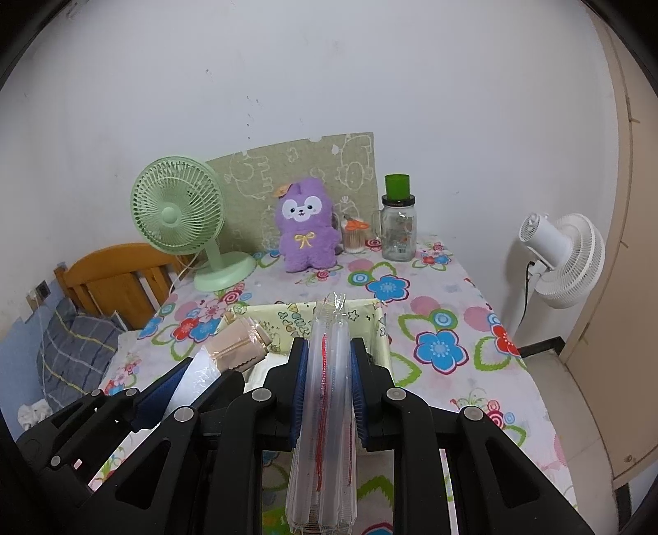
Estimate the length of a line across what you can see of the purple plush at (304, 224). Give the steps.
Real size ≈ 12.0 cm
Endpoints: (278, 228), (331, 221)
Size in the image = √((331 − 278)² + (228 − 221)²) = 53 px
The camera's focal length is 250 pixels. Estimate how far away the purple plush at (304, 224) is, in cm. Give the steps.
Depth = focal length × real size ÷ size in the image = 250 × 12.0 ÷ 53 = 56.6 cm
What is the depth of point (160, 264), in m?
0.69
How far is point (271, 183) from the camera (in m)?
0.60
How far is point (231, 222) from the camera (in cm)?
65.8
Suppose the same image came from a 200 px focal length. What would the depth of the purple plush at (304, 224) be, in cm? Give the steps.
Depth = focal length × real size ÷ size in the image = 200 × 12.0 ÷ 53 = 45.3 cm
